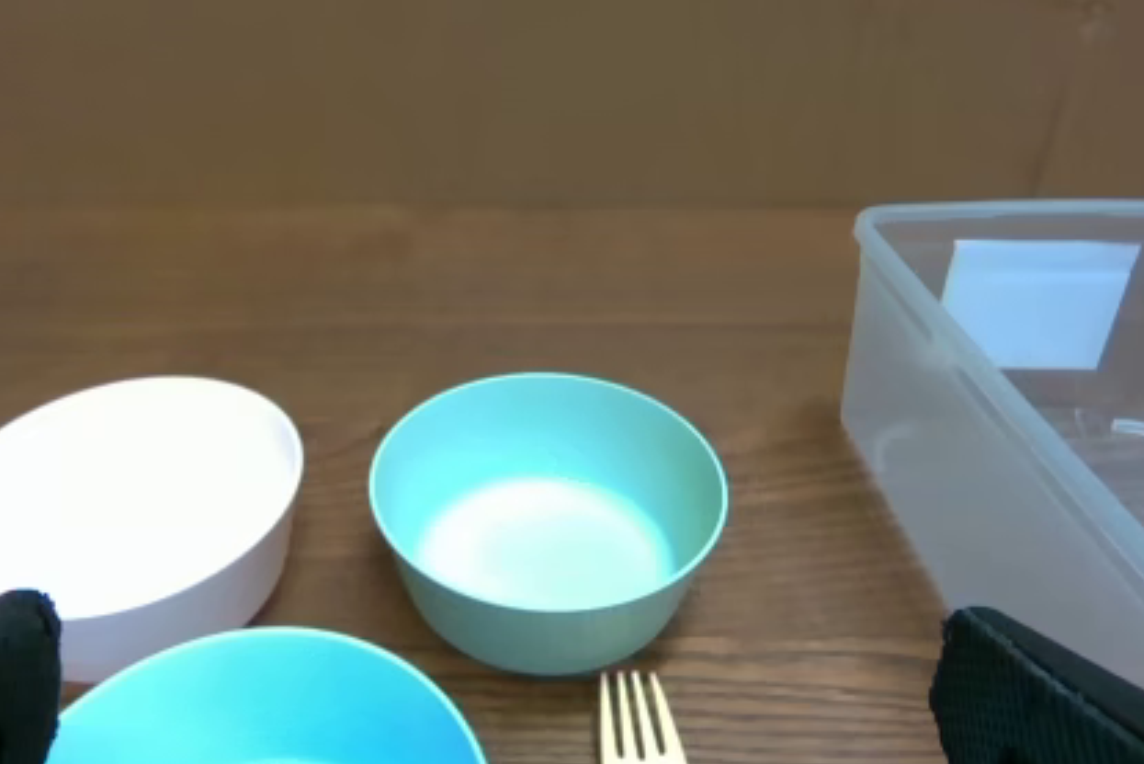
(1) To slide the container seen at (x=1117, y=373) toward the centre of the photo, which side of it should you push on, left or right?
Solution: right
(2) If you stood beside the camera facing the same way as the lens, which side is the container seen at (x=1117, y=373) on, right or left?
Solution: right
